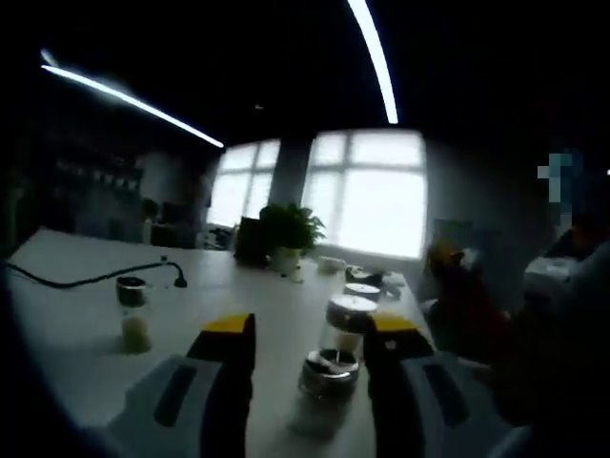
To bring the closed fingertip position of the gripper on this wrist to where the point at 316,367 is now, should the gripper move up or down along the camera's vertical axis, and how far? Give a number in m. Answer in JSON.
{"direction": "down", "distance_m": 0.056}

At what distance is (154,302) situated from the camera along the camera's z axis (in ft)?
0.938

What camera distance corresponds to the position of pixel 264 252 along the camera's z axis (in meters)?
1.179

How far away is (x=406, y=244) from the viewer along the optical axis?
7.639 ft

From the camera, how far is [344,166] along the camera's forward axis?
2.882 meters

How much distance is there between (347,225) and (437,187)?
4.482ft

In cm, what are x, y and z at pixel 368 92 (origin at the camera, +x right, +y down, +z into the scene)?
(81.9, -192.8, 228.0)

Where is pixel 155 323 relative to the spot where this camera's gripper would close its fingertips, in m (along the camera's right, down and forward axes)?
(-0.248, 0.105, 0.096)

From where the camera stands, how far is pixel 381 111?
8.552 ft

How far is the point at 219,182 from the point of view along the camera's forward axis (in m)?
4.285

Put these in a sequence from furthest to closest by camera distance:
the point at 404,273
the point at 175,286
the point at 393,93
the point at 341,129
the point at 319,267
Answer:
1. the point at 341,129
2. the point at 404,273
3. the point at 393,93
4. the point at 319,267
5. the point at 175,286

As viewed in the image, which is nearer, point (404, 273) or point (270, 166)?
point (404, 273)

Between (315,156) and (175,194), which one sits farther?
(175,194)

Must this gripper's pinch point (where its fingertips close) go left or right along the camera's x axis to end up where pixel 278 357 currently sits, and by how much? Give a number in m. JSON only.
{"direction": "left", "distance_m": 0.046}

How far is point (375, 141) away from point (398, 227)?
1.334 m

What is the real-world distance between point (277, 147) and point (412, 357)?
3.918 metres

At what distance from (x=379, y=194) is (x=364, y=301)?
101.74 inches

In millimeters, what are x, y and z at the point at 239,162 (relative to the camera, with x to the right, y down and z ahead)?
(-1573, -1431, 4048)

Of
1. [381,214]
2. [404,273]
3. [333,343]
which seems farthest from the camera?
[381,214]

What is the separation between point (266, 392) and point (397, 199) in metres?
2.647

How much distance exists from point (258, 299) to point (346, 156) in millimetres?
2783

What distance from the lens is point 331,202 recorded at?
2909 millimetres

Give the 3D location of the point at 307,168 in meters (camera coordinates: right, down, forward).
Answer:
(-0.058, -0.974, 3.192)

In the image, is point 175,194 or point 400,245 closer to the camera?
point 400,245

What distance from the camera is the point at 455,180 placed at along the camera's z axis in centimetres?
209.2

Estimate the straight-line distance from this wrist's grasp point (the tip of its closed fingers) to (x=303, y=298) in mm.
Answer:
524

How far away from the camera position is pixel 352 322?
0.589ft
